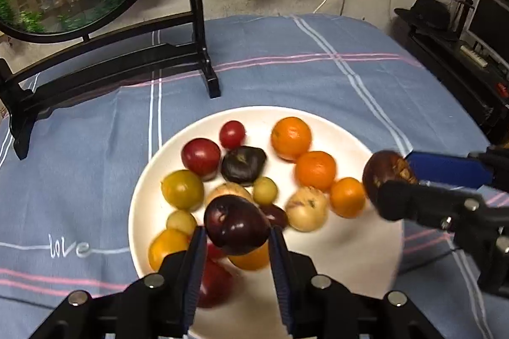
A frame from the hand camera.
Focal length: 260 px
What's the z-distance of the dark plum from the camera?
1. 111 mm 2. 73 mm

1.

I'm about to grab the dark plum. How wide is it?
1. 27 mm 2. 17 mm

1.

